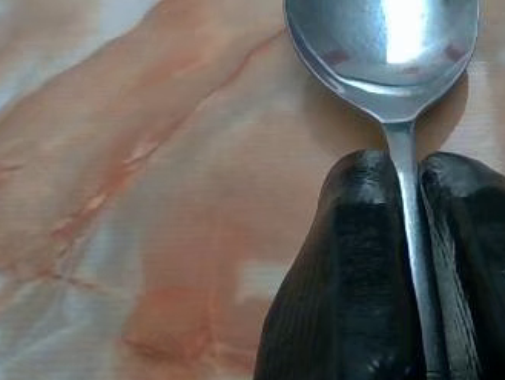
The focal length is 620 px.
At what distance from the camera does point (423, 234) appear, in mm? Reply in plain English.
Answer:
In camera coordinates, point (423, 234) has a depth of 97 millimetres.
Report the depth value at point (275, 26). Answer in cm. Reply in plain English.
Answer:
In camera coordinates, point (275, 26) has a depth of 14.3 centimetres.
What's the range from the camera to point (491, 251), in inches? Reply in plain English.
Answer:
Relative to the camera, point (491, 251) sits at a depth of 2.7 inches.
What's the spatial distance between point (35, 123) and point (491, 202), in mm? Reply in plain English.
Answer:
Measured in 3D, the distance from point (35, 123) to point (491, 202) is 101 millimetres.
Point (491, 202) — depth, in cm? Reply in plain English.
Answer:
In camera coordinates, point (491, 202) has a depth of 8.1 centimetres.
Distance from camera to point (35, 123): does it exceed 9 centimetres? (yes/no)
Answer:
yes
